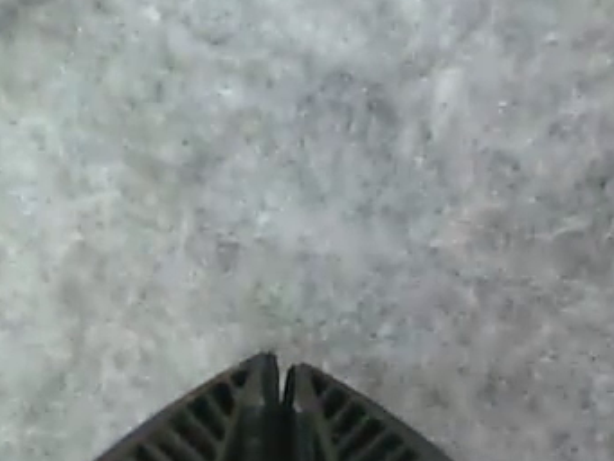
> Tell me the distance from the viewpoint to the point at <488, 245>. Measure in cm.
Around 14.0 centimetres.
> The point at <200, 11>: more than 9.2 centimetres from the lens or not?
Yes.
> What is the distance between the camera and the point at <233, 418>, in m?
Around 0.110 metres.
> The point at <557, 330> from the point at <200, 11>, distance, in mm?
Around 83 millimetres.
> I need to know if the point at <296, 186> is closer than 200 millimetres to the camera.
Yes.
